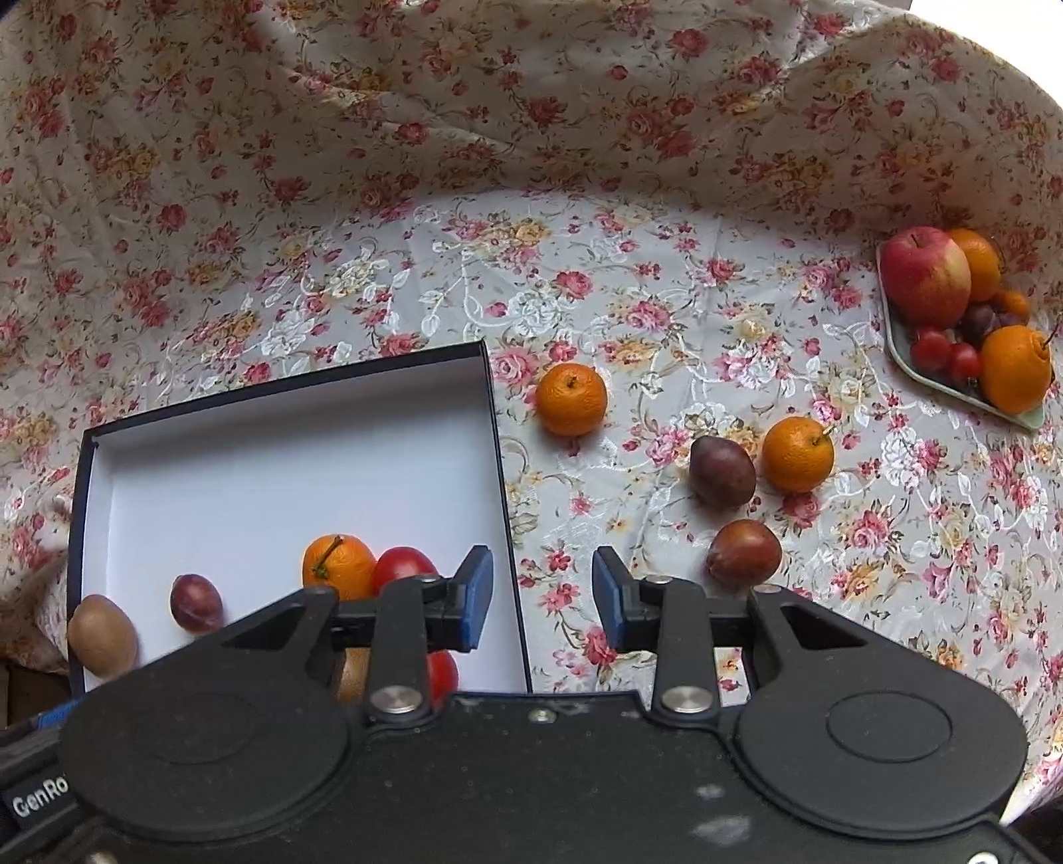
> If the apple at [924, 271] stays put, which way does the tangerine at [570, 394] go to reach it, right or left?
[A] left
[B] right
B
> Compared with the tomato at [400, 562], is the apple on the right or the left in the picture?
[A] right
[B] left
A
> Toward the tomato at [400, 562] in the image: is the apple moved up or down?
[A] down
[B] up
A
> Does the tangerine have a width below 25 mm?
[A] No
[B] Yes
A
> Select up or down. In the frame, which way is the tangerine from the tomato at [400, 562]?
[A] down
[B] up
B
